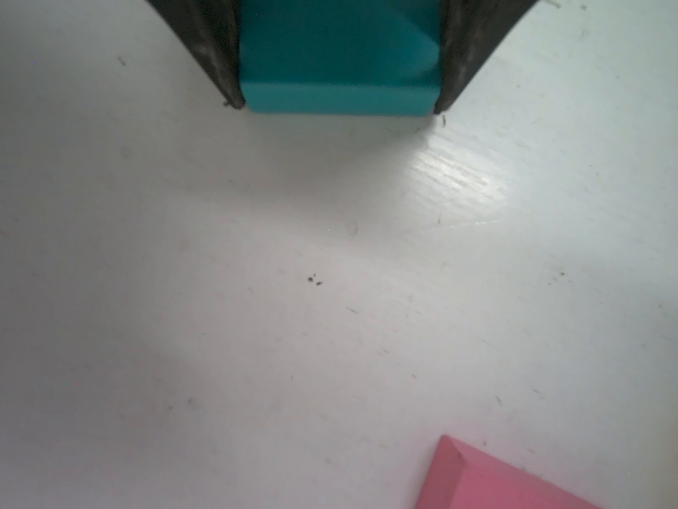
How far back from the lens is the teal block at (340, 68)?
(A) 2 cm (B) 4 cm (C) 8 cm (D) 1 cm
C
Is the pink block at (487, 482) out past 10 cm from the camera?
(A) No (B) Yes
A
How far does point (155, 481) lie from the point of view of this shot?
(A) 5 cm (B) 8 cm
B
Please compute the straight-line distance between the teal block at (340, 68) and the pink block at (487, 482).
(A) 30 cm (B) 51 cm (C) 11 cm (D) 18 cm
C
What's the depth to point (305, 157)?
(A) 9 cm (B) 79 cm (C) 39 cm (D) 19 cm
A
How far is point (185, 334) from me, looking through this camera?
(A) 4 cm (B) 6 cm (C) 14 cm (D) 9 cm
D
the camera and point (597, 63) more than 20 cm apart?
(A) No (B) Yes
A
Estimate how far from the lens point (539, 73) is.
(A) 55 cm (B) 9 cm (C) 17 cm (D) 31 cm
B
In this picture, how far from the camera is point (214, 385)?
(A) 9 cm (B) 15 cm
A
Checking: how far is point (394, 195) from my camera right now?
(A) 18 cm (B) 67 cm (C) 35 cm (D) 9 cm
D
